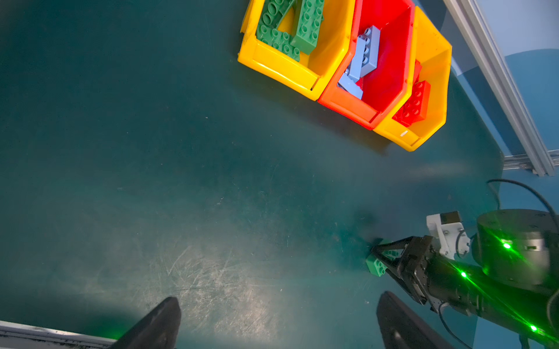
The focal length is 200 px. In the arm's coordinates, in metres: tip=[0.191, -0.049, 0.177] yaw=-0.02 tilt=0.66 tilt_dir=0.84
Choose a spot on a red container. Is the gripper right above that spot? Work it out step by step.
Red container: at (387, 85)
Spot straight below the gripper: (213, 230)
Offset right in the picture ≈ 0.257 m
Offset up in the picture ≈ 0.201 m
Picture right, in the arm's axes = (cos(yaw), sin(yaw)) = (cos(-0.02), sin(-0.02)) = (1.000, -0.020)
Picture up, in the arm's axes = (-sin(yaw), cos(yaw)) = (0.020, 1.000)
Move = offset right × picture right + offset up × picture up = 0.257 × (1.000, -0.020) + 0.201 × (0.020, 1.000) = (0.261, 0.196) m
New position = tip + move = (0.191, -0.049) + (0.261, 0.196) = (0.452, 0.147) m
Distance to move = √(0.261² + 0.196²) = 0.326 m
Lined up (within 0.02 m)? 0.326 ≥ 0.02, so no
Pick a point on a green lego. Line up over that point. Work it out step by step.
Green lego: at (309, 17)
Spot straight below the gripper: (213, 230)
Offset right in the picture ≈ 0.111 m
Offset up in the picture ≈ 0.256 m
Picture right, in the arm's axes = (cos(yaw), sin(yaw)) = (cos(-0.02), sin(-0.02)) = (1.000, -0.020)
Picture up, in the arm's axes = (-sin(yaw), cos(yaw)) = (0.020, 1.000)
Move = offset right × picture right + offset up × picture up = 0.111 × (1.000, -0.020) + 0.256 × (0.020, 1.000) = (0.116, 0.254) m
New position = tip + move = (0.191, -0.049) + (0.116, 0.254) = (0.307, 0.205) m
Distance to move = √(0.116² + 0.254²) = 0.279 m
Lined up to begin with (within 0.02 m)? 0.279 ≥ 0.02, so no
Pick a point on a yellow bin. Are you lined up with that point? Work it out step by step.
Yellow bin: at (307, 75)
Spot straight below the gripper: (213, 230)
Offset right in the picture ≈ 0.111 m
Offset up in the picture ≈ 0.187 m
Picture right, in the arm's axes = (cos(yaw), sin(yaw)) = (cos(-0.02), sin(-0.02)) = (1.000, -0.020)
Picture up, in the arm's axes = (-sin(yaw), cos(yaw)) = (0.020, 1.000)
Move = offset right × picture right + offset up × picture up = 0.111 × (1.000, -0.020) + 0.187 × (0.020, 1.000) = (0.115, 0.185) m
New position = tip + move = (0.191, -0.049) + (0.115, 0.185) = (0.306, 0.136) m
Distance to move = √(0.115² + 0.185²) = 0.218 m
Lined up (within 0.02 m)? 0.218 ≥ 0.02, so no
